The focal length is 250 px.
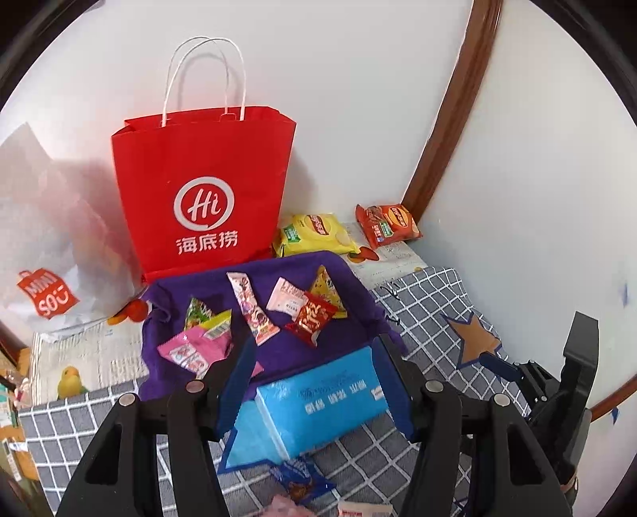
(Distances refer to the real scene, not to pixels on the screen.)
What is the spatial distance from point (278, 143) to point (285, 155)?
0.81 inches

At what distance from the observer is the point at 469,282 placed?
0.587 meters

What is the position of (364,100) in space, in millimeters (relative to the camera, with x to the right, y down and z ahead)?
(99, -346, 385)

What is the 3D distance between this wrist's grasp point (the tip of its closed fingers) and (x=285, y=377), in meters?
0.165

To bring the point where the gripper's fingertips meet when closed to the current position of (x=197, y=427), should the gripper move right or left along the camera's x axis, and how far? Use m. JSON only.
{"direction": "left", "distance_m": 0.033}

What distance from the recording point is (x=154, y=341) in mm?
262

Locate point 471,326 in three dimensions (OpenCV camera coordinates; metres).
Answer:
(0.343, 0.108, 0.444)

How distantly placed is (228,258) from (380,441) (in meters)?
0.354

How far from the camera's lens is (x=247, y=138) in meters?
0.252

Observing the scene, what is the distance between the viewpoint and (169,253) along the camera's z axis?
12.62 inches

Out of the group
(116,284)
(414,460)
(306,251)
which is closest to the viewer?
(414,460)

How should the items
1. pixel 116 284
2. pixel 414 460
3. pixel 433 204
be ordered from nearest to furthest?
pixel 414 460
pixel 116 284
pixel 433 204

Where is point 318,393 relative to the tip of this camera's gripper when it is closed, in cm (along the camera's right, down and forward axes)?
(0.6, 9.3, 11.5)

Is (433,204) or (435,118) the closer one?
(435,118)

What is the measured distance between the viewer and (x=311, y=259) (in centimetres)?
45.2

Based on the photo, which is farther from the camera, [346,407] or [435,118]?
[435,118]

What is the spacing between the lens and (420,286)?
50.1cm

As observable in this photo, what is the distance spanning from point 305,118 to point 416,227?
1.412 ft

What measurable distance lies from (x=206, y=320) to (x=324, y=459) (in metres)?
0.238

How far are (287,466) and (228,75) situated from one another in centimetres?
51.7

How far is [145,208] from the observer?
25.1 centimetres

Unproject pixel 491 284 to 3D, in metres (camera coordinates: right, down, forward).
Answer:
(0.470, 0.023, 0.523)

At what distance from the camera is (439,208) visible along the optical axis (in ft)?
2.033

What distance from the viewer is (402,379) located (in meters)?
0.078

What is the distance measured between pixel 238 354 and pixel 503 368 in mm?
266

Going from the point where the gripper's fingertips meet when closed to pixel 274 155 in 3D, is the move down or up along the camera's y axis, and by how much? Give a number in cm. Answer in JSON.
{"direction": "up", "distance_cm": 19.0}

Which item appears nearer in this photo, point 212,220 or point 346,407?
point 346,407
